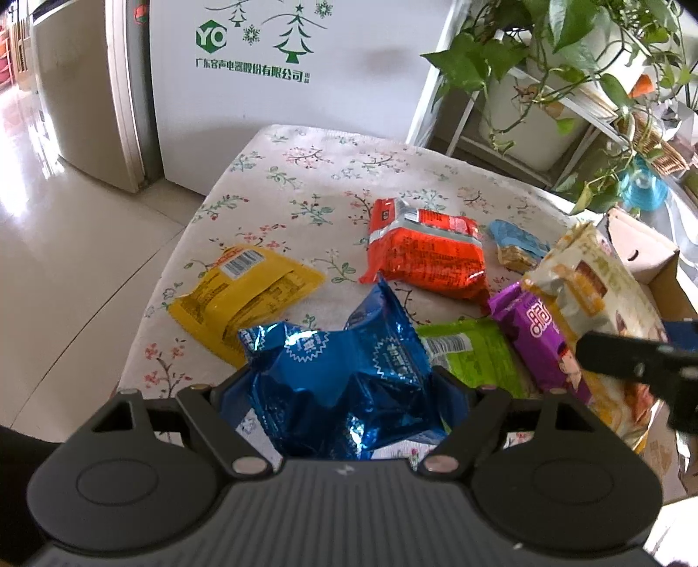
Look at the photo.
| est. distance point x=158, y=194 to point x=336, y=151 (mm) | 512 |
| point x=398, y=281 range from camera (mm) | 231 |
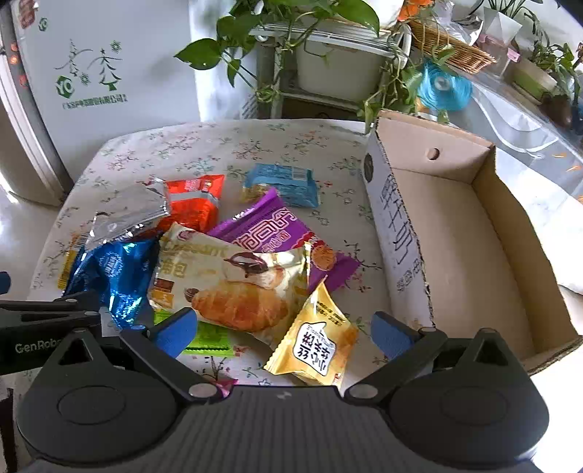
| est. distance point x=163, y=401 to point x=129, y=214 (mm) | 162 |
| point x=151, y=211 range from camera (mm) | 174 |
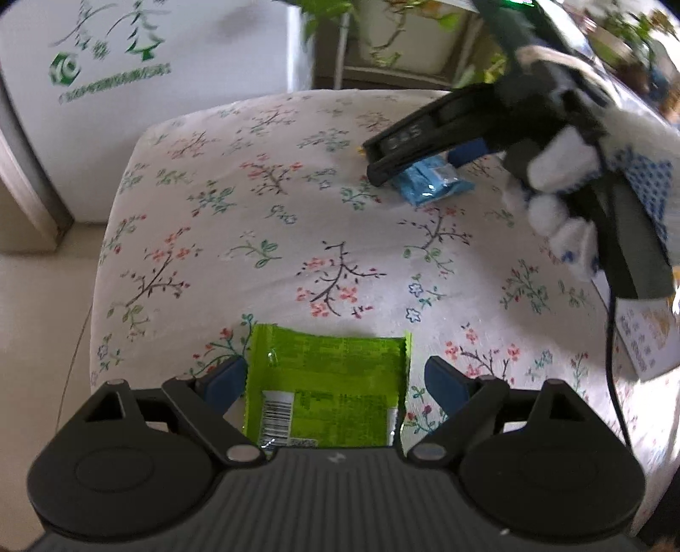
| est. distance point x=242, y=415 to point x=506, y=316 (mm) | 167 |
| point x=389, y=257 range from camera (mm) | 198 |
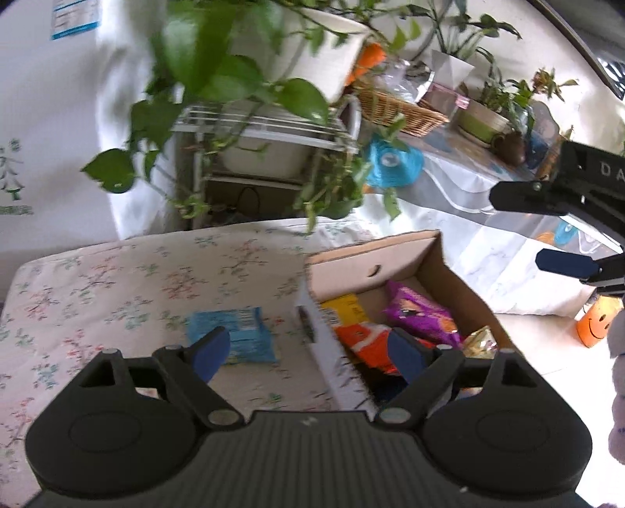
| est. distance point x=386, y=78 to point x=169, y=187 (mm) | 442 |
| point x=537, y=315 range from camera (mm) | 838 |
